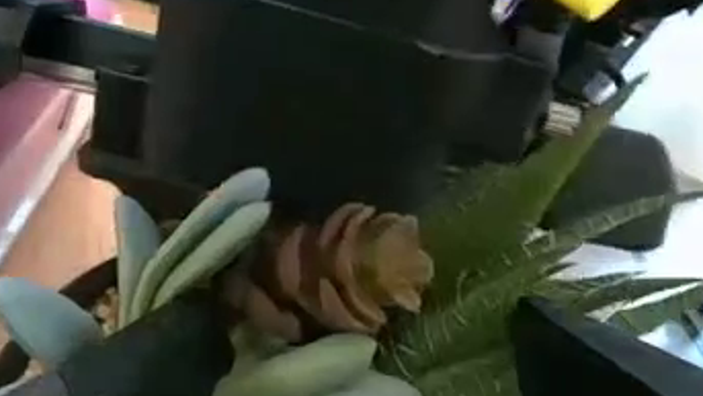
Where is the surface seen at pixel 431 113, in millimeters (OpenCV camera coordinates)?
(11, -11, 92)

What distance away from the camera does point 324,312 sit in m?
0.10

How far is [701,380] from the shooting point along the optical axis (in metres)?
0.08

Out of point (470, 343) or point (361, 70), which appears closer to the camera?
point (361, 70)

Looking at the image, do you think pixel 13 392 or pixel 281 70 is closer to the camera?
pixel 13 392

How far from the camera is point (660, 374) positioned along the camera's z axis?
0.08 meters

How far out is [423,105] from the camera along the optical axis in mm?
91

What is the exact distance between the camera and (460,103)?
9.2 centimetres

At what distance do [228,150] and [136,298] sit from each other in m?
0.03

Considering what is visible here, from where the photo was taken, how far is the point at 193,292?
0.10 m

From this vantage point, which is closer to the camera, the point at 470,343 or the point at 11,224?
the point at 470,343

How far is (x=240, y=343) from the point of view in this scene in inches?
4.20

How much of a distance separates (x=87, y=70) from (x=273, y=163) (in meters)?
0.07

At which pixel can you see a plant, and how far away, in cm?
[308, 345], 10.5 cm

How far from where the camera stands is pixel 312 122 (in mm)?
93

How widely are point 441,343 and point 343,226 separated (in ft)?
0.09

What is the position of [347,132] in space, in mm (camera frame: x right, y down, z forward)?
(-1, -9, 94)

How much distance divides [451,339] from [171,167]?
0.172 ft
